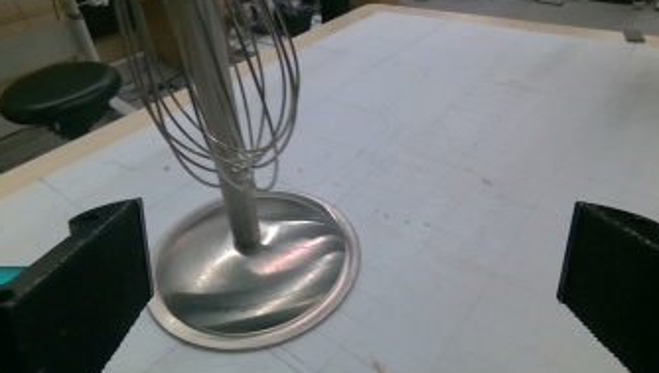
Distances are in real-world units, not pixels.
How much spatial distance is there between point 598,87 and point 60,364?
1.793 feet

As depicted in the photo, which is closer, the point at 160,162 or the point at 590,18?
the point at 160,162

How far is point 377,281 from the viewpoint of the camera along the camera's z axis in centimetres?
27.5

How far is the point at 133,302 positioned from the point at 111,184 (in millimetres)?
337

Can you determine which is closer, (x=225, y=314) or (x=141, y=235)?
(x=141, y=235)

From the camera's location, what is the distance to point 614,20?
254.9cm

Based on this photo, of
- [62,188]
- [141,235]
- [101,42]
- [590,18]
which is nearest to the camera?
[141,235]

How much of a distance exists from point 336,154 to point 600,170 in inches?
8.62

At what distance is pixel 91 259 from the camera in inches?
2.81

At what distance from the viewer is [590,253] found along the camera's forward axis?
0.083 metres

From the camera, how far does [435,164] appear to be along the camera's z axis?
37.6 centimetres

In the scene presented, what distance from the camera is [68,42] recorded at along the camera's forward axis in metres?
1.711

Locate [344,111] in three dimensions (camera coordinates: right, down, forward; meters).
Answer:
(0.016, -0.080, 0.464)

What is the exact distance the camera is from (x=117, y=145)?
43.6cm

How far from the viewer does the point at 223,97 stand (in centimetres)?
21.8

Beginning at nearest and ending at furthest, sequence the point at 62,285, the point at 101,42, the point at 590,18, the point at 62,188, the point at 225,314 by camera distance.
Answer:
the point at 62,285 < the point at 225,314 < the point at 62,188 < the point at 101,42 < the point at 590,18

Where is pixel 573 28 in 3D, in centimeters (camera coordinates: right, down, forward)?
(37.2, -24.1, 66.9)

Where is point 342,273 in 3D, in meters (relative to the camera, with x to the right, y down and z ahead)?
(0.008, 0.056, 0.278)

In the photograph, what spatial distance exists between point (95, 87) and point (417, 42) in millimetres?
876

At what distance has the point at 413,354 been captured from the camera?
233 mm

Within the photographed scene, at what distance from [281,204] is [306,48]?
14.38 inches

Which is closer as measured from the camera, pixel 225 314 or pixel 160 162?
pixel 225 314

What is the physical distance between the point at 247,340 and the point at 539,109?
36.9cm
